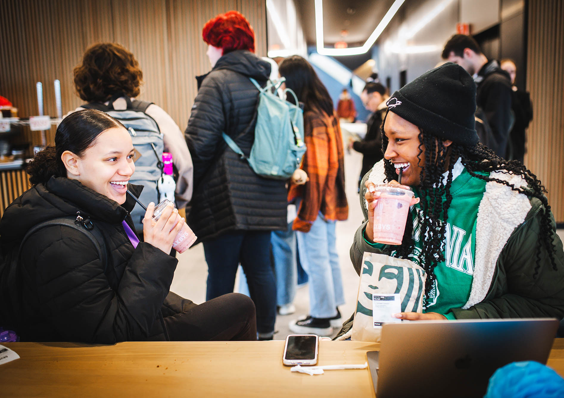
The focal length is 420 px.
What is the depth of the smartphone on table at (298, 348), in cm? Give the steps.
Opposite edges: (283, 350), (318, 350)
True span ≈ 8.5 cm
Span in pixels = 318 - 283 = 35 px
Depth = focal length * true span / span in pixels = 420 * 8.5 / 35 = 102.0 cm
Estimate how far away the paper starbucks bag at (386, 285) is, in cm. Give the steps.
Opposite edges: (391, 256), (377, 342)
True span ≈ 23.6 cm
Span in pixels = sqrt((391 - 377)^2 + (342 - 256)^2) = 87 px
Depth = focal length * true span / span in pixels = 420 * 23.6 / 87 = 113.9 cm
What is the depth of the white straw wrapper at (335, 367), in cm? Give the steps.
Opposite edges: (290, 370), (365, 367)
True span ≈ 17.3 cm
Span in pixels = sqrt((365 - 290)^2 + (370 - 367)^2) = 75 px
Depth = focal length * true span / span in pixels = 420 * 17.3 / 75 = 96.9 cm
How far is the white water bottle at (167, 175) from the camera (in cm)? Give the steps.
Opposite edges: (165, 152), (162, 201)
True span ≈ 23.4 cm
Span in pixels = sqrt((165 - 162)^2 + (201 - 152)^2) = 49 px
Depth = focal length * true span / span in pixels = 420 * 23.4 / 49 = 200.6 cm
